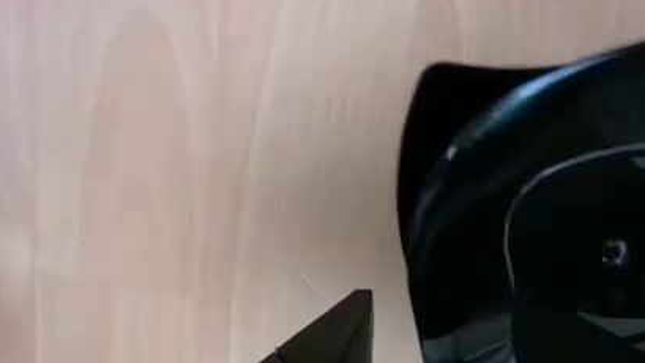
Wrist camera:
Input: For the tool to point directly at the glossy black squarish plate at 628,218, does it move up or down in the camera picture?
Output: up
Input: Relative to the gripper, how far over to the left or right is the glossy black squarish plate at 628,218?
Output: right by 3.8 centimetres
